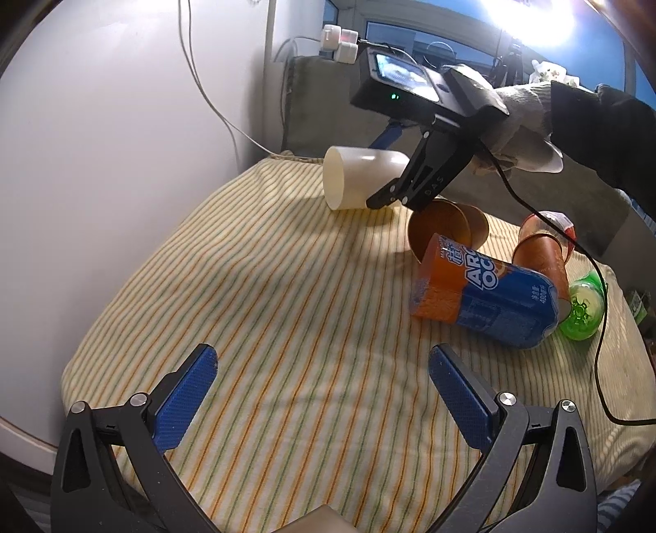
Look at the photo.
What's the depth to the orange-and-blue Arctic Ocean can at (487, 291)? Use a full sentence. The distance from the camera to the orange-and-blue Arctic Ocean can at (487, 291) is 14.6 cm.
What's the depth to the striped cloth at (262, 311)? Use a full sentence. The distance from the camera to the striped cloth at (262, 311) is 18.3 cm.
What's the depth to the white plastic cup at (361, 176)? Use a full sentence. The distance from the camera to the white plastic cup at (361, 176) is 24.7 cm.
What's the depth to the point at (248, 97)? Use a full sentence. The distance from the camera to the point at (248, 97) is 35.2 cm.
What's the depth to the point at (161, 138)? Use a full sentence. The distance from the camera to the point at (161, 138) is 22.2 cm.
